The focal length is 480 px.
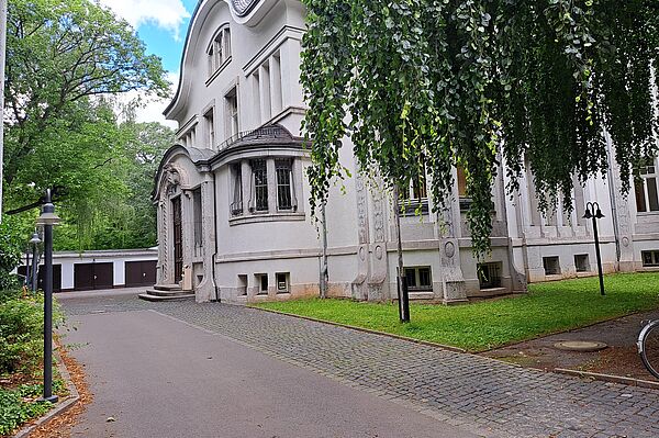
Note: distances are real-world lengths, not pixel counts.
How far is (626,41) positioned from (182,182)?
727 inches

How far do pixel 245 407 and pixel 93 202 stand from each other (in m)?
18.5

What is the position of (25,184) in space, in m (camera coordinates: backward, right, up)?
(-19.86, -12.45, 1.40)

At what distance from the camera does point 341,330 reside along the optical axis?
34.6 ft

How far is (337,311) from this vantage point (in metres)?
13.4

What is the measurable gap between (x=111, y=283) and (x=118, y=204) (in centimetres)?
1886

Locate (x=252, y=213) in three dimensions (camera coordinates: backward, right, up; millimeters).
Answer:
(-17828, -2849, 202)

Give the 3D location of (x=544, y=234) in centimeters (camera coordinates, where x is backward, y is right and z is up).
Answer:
(-1845, 818, -59)

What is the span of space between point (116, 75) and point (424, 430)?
21.3 meters

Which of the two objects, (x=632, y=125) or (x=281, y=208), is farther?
(x=281, y=208)

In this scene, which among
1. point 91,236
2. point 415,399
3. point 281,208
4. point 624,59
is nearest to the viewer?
point 415,399

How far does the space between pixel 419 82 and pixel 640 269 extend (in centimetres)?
2083

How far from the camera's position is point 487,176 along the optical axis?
509cm

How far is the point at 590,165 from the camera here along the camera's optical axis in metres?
8.77

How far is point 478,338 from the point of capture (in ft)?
28.1

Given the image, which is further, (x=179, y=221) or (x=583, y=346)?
(x=179, y=221)

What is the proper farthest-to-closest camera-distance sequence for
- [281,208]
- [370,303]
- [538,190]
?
[281,208] → [370,303] → [538,190]

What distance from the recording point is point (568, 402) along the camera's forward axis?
17.1 ft

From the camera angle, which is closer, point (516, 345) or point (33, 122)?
point (516, 345)

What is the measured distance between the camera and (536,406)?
5156 mm

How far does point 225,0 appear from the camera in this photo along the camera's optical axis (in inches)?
901

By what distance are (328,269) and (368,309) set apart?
14.2ft

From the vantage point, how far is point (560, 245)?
62.4 feet
